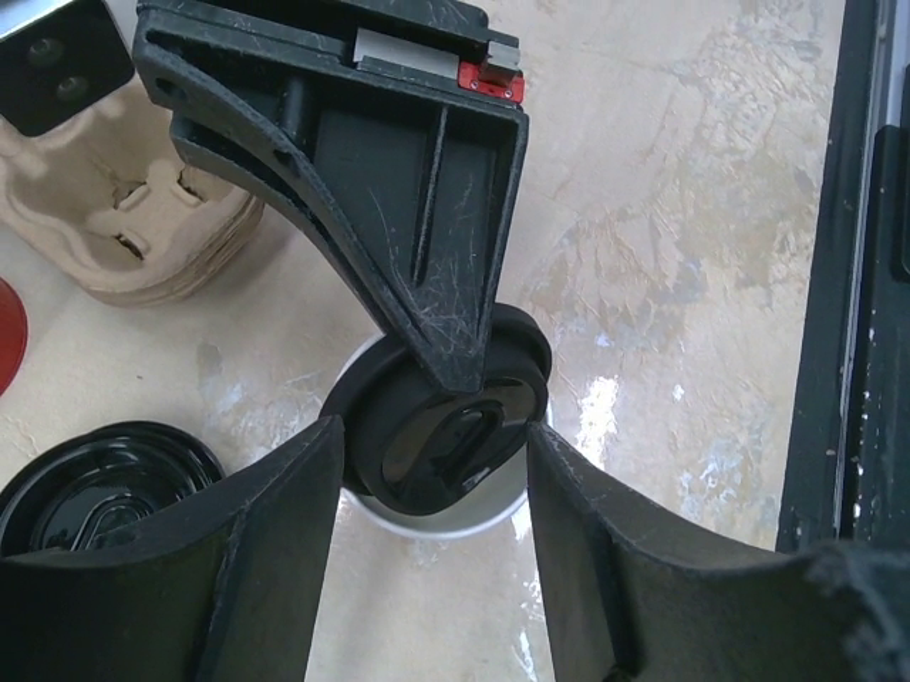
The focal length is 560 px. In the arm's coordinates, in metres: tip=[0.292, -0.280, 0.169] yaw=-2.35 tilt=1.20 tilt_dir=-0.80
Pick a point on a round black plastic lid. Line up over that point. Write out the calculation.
Round black plastic lid: at (105, 479)
Where the gripper would land: (432, 459)
Offset right in the image ≈ -0.145 m
Offset up in the image ≈ 0.000 m
Image right, in the arm's axes = (cos(yaw), sin(yaw)) = (cos(-2.35), sin(-2.35)) = (-0.703, -0.711)
Image up, in the arm's axes = (-sin(yaw), cos(yaw)) = (0.711, -0.703)
Move = offset right × image right + offset up × image up = -0.145 × (-0.703, -0.711) + 0.000 × (0.711, -0.703) = (0.102, 0.103) m
Goal = tip + move = (0.292, -0.280) + (0.102, 0.103) = (0.394, -0.177) m
Length of the move = √(0.102² + 0.103²) = 0.145 m
Lined up to begin with (within 0.02 m)? 0.145 ≥ 0.02, so no
